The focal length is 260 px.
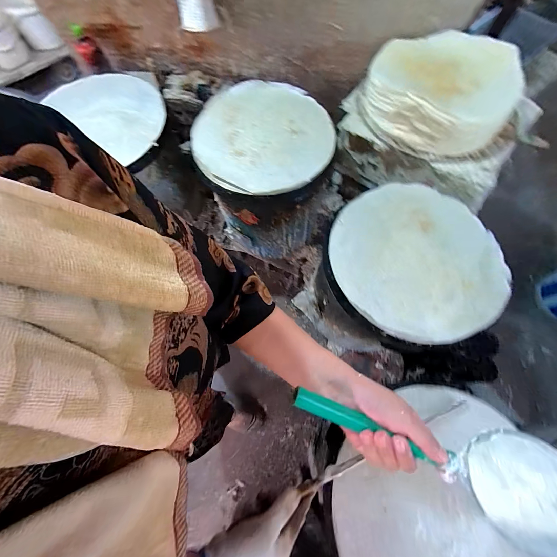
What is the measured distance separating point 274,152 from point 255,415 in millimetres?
1192

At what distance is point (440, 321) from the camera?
0.532 m

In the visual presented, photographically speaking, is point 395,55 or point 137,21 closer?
point 395,55

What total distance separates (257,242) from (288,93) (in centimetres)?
46.9

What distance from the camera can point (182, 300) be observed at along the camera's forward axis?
0.185m

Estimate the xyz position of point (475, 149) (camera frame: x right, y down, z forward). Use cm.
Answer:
(53.7, -35.3, 70.5)

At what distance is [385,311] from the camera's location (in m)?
0.549

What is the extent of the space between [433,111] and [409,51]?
10.10 inches

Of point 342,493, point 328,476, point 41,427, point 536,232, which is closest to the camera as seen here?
point 41,427

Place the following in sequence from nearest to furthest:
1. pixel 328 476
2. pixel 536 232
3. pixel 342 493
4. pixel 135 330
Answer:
pixel 135 330 < pixel 328 476 < pixel 342 493 < pixel 536 232

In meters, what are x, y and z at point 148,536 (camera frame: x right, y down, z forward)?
(-0.107, 0.214, 0.214)

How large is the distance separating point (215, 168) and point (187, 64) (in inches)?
26.63

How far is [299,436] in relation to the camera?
1.278 m

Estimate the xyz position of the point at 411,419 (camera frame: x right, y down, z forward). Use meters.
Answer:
(0.143, 0.153, 0.279)

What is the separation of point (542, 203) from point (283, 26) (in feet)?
5.298

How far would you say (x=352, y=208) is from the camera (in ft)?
2.051

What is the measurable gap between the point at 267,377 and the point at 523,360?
1.300 metres

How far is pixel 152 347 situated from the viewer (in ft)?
0.722

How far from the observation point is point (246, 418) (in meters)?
1.283

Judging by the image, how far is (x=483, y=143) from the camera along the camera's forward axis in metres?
0.694

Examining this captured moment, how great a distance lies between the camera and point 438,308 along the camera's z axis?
1.787ft

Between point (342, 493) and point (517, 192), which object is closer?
point (342, 493)

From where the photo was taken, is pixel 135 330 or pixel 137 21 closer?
pixel 135 330
